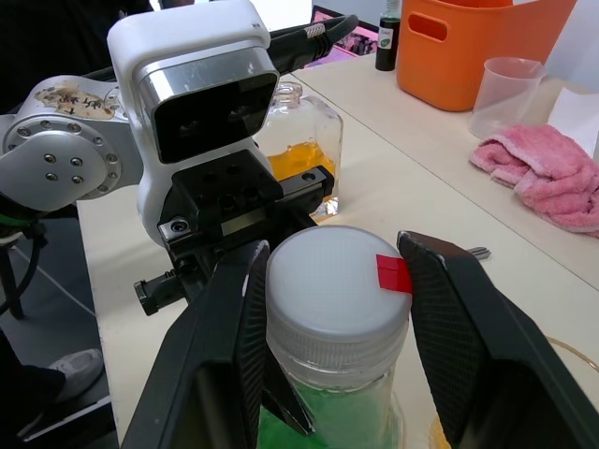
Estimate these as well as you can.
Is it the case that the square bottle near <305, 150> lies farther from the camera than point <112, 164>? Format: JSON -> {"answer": true}
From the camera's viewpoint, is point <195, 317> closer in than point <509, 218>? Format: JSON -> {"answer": true}
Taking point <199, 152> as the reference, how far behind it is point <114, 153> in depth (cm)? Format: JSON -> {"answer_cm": 5.7}
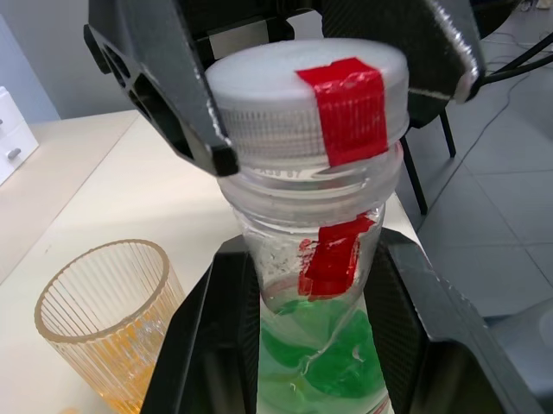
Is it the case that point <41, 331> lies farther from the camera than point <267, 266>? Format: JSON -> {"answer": true}
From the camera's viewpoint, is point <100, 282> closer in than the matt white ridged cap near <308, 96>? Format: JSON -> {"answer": false}
